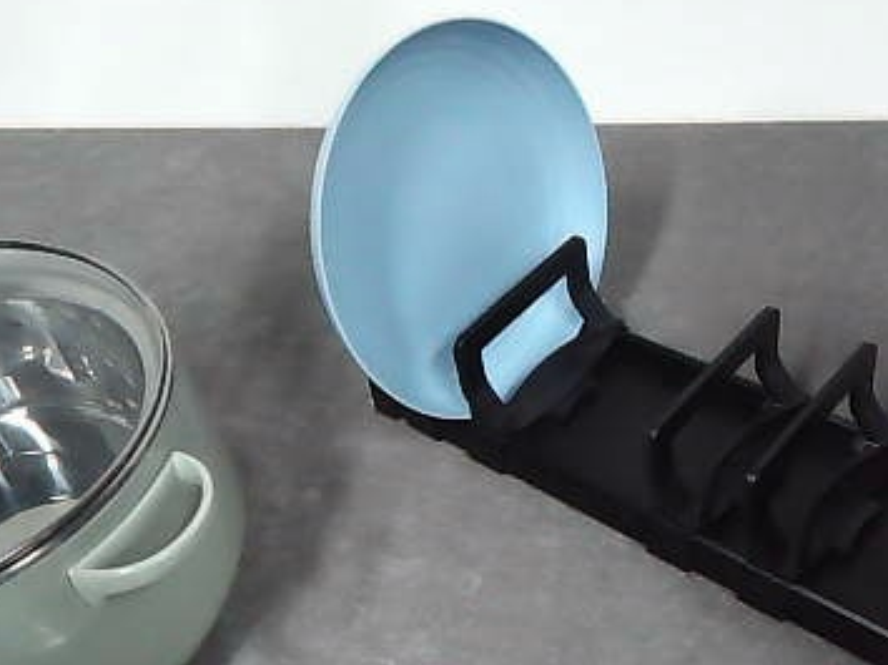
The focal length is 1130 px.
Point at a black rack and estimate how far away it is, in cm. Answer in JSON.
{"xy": [718, 488], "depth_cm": 55.5}
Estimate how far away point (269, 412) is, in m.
0.67
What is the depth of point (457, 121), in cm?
59.2
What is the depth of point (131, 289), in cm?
53.7
